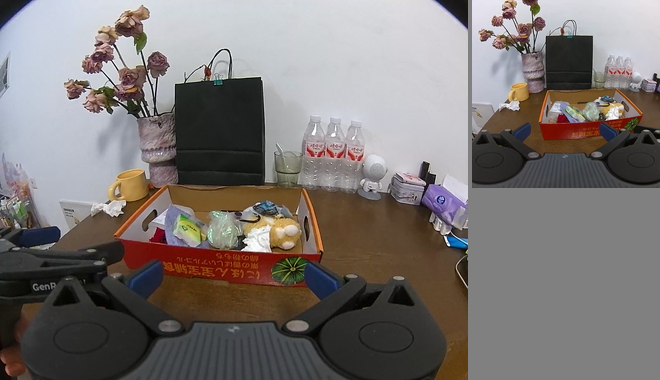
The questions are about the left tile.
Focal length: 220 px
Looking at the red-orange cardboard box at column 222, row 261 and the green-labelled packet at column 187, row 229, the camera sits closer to the red-orange cardboard box.
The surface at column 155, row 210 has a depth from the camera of 46.5 cm.
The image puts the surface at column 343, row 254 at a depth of 37.9 cm.
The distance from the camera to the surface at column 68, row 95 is 47.6 cm.
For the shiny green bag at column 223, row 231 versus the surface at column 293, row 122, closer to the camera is the shiny green bag at column 223, row 231.
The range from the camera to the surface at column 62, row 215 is 112.3 cm.
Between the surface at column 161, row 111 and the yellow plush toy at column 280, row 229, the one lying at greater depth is the surface at column 161, row 111.
